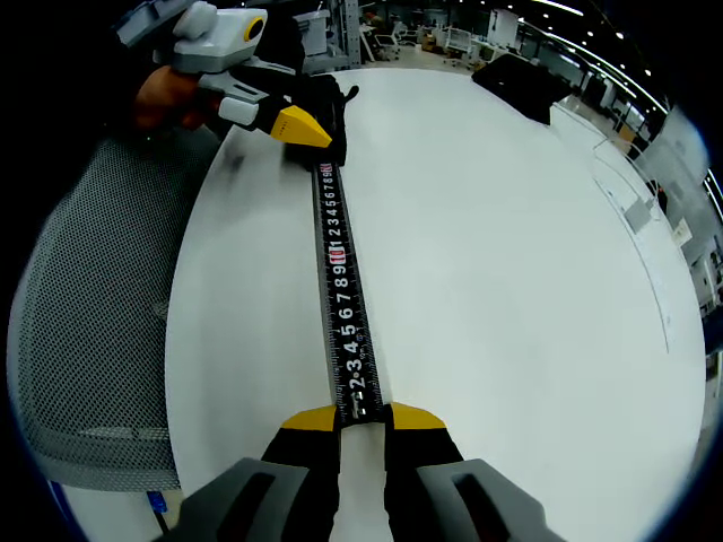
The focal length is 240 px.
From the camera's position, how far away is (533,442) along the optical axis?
0.101m

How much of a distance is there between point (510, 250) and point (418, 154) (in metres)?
0.122

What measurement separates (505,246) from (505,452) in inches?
5.65

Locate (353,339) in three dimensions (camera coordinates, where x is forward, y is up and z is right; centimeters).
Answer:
(12.5, -2.8, -0.5)

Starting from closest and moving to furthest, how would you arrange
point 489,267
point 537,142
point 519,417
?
point 519,417 → point 489,267 → point 537,142

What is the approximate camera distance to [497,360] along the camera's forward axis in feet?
0.410

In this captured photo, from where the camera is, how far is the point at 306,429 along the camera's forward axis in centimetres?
7.9

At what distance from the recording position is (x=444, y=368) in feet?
0.415

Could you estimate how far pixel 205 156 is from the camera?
256 millimetres

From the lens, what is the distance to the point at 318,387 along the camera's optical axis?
0.126 metres

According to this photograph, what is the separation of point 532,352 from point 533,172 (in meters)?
0.194

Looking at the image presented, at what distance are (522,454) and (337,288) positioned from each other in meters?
0.163

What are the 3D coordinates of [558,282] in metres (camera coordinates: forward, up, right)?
(0.141, 0.003, 0.152)

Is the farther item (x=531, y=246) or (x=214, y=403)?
(x=531, y=246)

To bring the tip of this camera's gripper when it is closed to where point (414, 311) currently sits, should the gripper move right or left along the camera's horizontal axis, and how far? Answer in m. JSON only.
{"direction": "right", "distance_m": 0.026}

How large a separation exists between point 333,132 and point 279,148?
0.070 metres

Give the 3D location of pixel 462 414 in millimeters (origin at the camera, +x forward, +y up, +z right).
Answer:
(115, -74, 57)

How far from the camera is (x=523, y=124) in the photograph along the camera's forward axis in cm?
23.3

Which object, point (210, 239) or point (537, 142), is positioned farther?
point (537, 142)

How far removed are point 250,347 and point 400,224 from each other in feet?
0.432

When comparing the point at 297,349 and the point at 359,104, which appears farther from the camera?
the point at 359,104

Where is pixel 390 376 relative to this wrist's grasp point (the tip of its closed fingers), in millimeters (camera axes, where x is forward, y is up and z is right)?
(1, 11, 11)

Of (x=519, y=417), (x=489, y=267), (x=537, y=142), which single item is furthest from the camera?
(x=537, y=142)

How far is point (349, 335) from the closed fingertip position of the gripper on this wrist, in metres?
0.037

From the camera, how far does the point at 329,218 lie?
0.165 meters

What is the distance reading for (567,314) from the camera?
0.430ft

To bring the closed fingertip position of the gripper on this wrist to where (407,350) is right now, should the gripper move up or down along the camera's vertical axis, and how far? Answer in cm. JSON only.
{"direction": "up", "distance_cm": 2.5}
